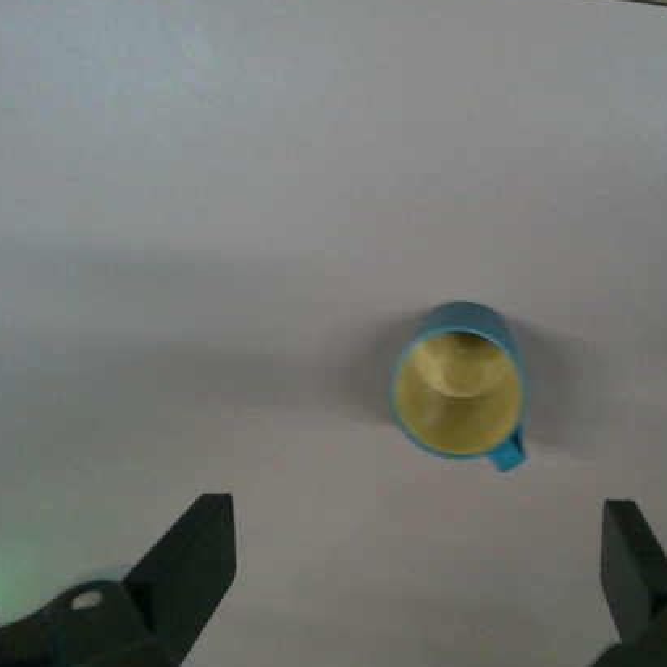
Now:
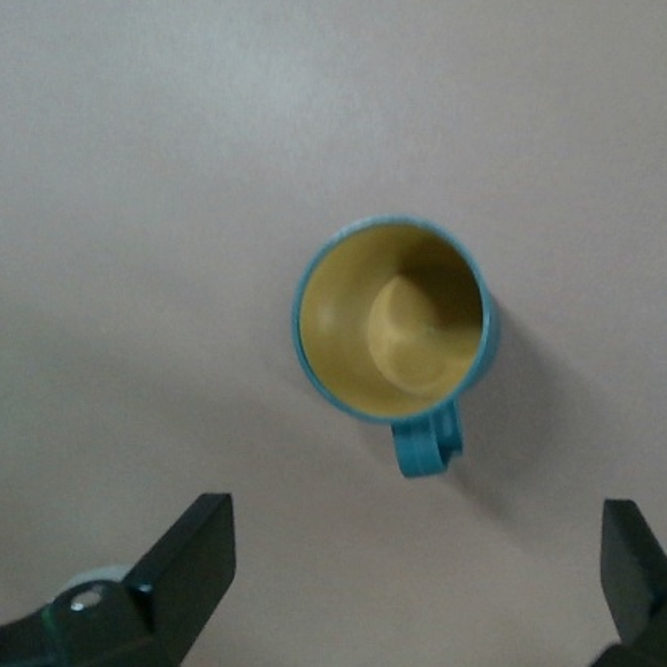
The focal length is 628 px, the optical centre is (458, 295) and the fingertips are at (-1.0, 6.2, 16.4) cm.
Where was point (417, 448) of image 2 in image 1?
[506, 456]
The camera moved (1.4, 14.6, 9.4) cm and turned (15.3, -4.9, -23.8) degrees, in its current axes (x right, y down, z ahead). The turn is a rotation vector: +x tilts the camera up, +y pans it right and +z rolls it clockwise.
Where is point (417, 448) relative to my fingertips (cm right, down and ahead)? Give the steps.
Match in image 1: (506, 456)
Lens distortion: small
Without the rotation = (506, 456) rotated by (-15.3, 4.9, 23.8) degrees = (453, 668)
Shift in y = 668 - 448 = 220 px
Pixels from centre = 668 - 295 = 373 px
Depth = (focal length × move down - pixels from centre × move ahead) / shift = (628 × 14.6 - 373 × 9.4) / 220 = (9168.8 - 3506.2) / 220 = 5662.6 / 220 = 25.7 cm
Right of the camera = (x - centre x) × depth / focal length = (417 - 458) × 25.7 / 628 = -1.7 cm
Down from the camera = (y - centre y) × depth / focal length = (448 - 295) × 25.7 / 628 = 6.3 cm
Offset = (right, down, depth) - fingertips = (-1.7, 6.3, 25.7) - (-1.0, 6.2, 16.4) = (-0.7, 0.1, 9.3) cm
Would closing now pinch that exact spot? no
